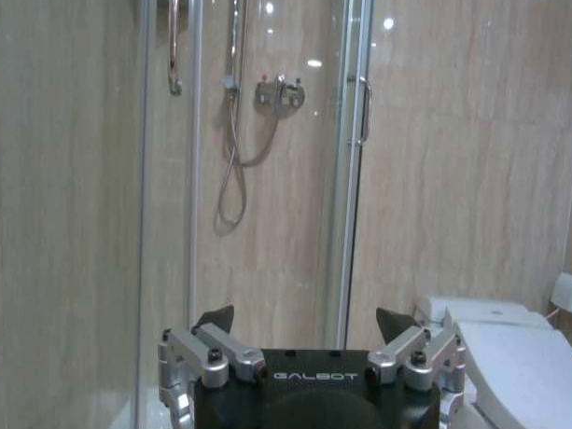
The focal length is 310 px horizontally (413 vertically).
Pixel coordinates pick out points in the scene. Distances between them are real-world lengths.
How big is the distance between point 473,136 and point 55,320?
5.199 feet

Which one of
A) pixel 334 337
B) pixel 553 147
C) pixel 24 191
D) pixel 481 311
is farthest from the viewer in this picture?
pixel 553 147

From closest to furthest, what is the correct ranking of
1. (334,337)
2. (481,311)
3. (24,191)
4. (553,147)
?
(24,191) → (334,337) → (481,311) → (553,147)

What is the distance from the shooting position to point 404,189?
1.365m

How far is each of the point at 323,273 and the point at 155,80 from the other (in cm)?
96.9

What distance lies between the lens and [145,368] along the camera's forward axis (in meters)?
0.577

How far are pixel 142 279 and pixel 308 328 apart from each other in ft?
3.092

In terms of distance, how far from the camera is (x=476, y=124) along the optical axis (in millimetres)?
1355

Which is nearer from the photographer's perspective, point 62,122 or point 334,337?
point 62,122

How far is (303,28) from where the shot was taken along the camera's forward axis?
1.305m

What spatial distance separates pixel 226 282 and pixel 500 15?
1.508 metres

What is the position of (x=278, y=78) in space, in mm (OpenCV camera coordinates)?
(-28, -414, 1230)

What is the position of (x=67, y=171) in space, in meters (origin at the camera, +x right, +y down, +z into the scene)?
(-0.472, -0.071, 0.662)

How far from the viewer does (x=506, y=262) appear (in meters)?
1.400

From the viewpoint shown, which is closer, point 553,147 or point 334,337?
point 334,337

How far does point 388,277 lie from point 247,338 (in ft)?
2.220

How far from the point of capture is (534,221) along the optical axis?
4.561 ft

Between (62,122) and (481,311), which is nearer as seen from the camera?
(62,122)

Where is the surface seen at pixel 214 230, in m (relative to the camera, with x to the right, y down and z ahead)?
(-0.314, 0.052, 1.343)

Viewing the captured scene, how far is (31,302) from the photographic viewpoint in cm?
61.7

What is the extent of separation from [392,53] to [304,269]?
81.0cm

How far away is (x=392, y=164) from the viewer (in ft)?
4.448

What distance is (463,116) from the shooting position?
1.350m
